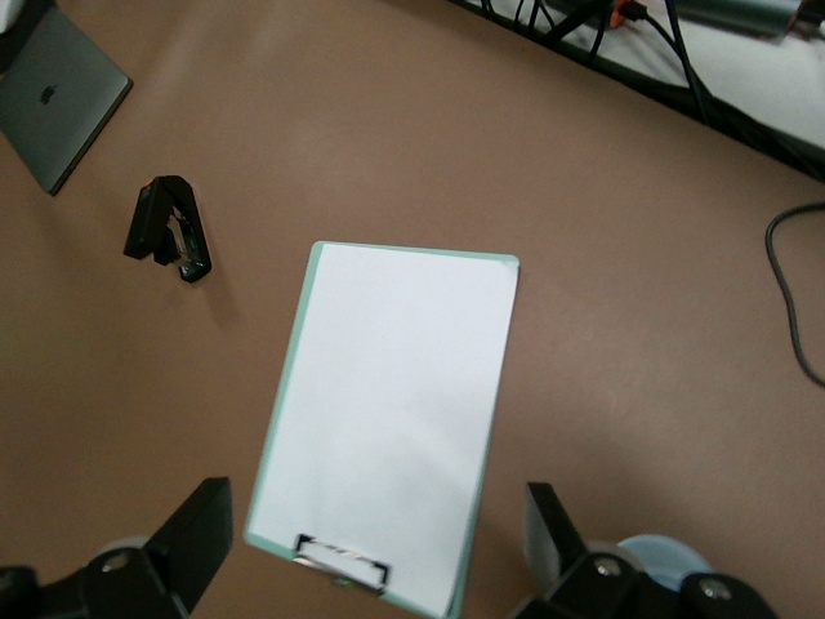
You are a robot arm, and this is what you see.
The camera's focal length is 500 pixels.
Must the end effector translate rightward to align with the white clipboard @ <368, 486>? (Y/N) N.
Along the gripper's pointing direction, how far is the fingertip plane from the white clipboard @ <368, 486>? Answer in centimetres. About 26.7 centimeters.
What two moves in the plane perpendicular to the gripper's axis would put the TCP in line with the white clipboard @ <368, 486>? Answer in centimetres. Left: 2.9 centimeters / down: 12.8 centimeters.
